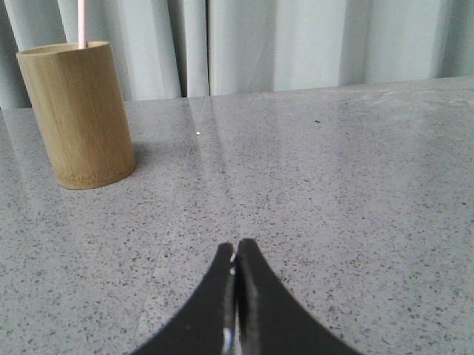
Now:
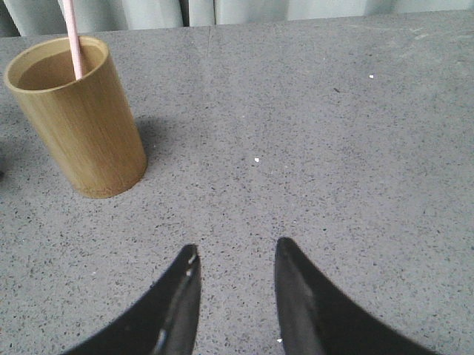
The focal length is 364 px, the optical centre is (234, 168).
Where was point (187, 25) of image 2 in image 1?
[184, 99]
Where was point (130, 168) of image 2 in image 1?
[118, 158]
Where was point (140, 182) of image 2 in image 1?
[126, 178]
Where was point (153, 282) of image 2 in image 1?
[128, 240]
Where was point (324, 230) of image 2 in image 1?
[309, 199]
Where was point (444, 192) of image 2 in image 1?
[426, 171]
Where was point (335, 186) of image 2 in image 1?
[319, 172]
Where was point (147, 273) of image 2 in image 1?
[122, 234]
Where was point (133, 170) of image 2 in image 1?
[121, 162]
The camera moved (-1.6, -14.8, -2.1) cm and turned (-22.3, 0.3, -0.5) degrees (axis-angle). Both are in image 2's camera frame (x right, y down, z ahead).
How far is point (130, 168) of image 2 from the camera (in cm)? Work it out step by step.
Match in image 1: (118, 158)
Lens distortion: small
With the camera's turn undone = (118, 158) rotated by (22.3, -0.3, 0.5) degrees = (106, 6)
Parallax in y = 6 − 168 = -162 px
Pixels from centre = 6 − 168 = -162 px
Depth = (focal length × move down − pixels from centre × move ahead) ÷ parallax = (364 × (-14.8) − (-162) × (-2.1)) ÷ (-162) = (-5387.2 − 340.2) ÷ (-162) = -5727.4 ÷ (-162) = 35.4 cm
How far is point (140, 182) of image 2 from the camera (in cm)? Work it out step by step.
Match in image 1: (126, 178)
Lens distortion: small
With the camera's turn undone = (126, 178) rotated by (22.3, -0.3, 0.5) degrees = (117, 29)
Parallax in y = 29 − 182 = -153 px
Pixels from centre = 29 − 168 = -139 px
Depth = (focal length × move down − pixels from centre × move ahead) ÷ parallax = (364 × (-14.8) − (-139) × (-2.1)) ÷ (-153) = (-5387.2 − 291.9) ÷ (-153) = -5679.1 ÷ (-153) = 37.1 cm
